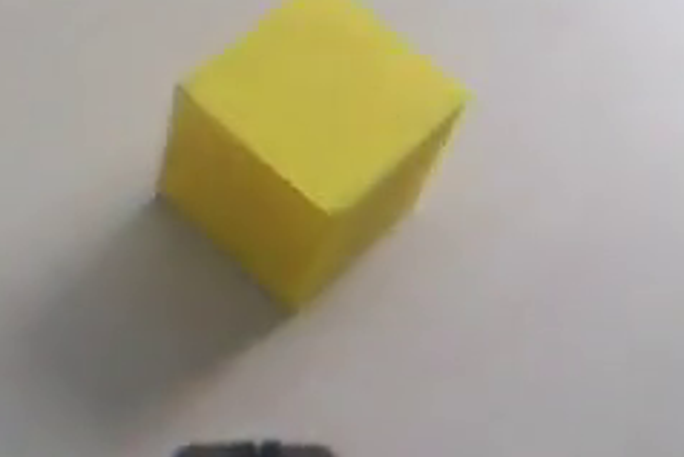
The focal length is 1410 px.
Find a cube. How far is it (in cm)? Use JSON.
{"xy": [311, 130], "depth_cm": 37.3}
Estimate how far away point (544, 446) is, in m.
0.41
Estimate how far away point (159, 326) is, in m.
0.41
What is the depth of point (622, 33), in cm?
49.1
